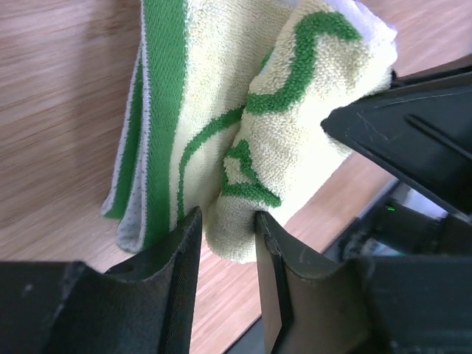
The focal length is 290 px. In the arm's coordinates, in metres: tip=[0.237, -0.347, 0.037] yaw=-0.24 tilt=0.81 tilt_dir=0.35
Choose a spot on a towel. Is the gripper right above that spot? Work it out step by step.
Towel: at (237, 81)
Going straight down, the gripper lands at: (230, 214)
Gap right in the image: about 0.012 m
Gap up in the image: about 0.064 m
Image right, in the arm's axes = (cos(yaw), sin(yaw)) = (cos(-0.24), sin(-0.24)) = (0.971, -0.238)
Image up, in the arm's axes = (-sin(yaw), cos(yaw)) = (0.238, 0.971)
Move = gap right * image right + gap up * image up = 0.012 * (0.971, -0.238) + 0.064 * (0.238, 0.971) = (0.027, 0.059) m
Target = tip + move = (0.237, -0.347) + (0.027, 0.059) = (0.264, -0.288) m
Length of the move = sqrt(0.027^2 + 0.059^2) = 0.065 m
Lined up (within 0.02 m)? 0.065 >= 0.02, so no
